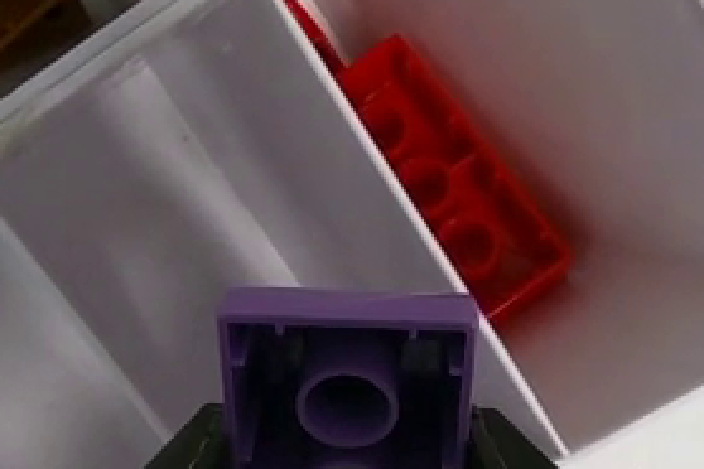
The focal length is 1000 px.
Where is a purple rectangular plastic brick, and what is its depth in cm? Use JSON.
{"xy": [344, 382], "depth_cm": 13.1}
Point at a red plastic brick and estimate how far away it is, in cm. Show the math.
Pixel: (503, 243)
Opposite edges: (374, 49), (536, 293)
Span in pixels = sqrt((536 - 374)^2 + (293 - 49)^2) = 293 px
True span ≈ 6.4 cm
Distance from the camera = focal length * true span / span in pixels = 1000 * 6.4 / 293 = 21.8 cm
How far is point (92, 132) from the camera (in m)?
0.236
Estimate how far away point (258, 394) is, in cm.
13.2
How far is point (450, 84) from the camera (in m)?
0.220
